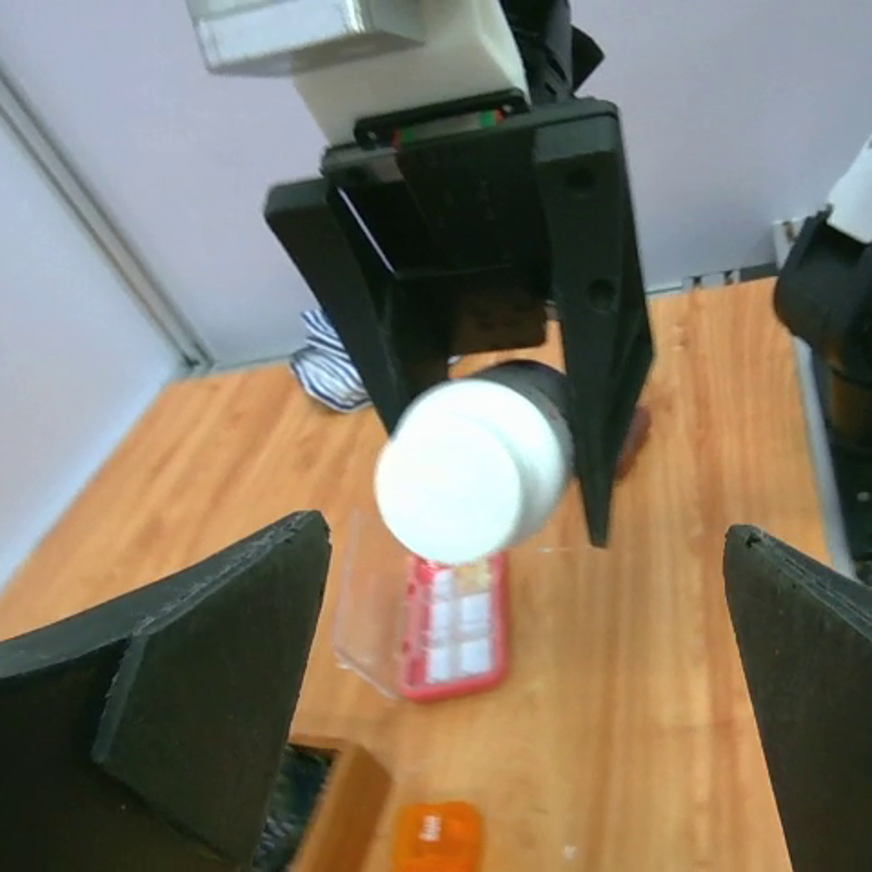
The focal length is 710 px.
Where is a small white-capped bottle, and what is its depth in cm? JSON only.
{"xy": [473, 476], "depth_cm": 17.5}
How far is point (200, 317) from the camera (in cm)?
90.3
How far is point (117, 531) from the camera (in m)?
0.662
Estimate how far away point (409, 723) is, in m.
0.417
